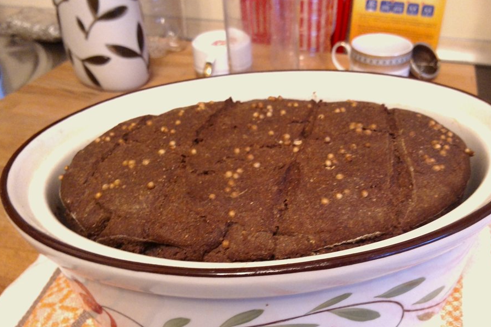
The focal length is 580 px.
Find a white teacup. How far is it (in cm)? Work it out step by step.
Position in the image: (376, 54)
Endpoints: (332, 53), (411, 55)
Apparent span = √((411 - 332)² + (55 - 53)²) = 79 px
Physical span ≈ 10.0 cm
Depth = focal length × physical span / apparent span = 580 × 10.0 / 79 = 73.4 cm
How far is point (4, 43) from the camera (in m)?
0.943
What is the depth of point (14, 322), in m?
0.527
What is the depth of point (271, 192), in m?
0.488
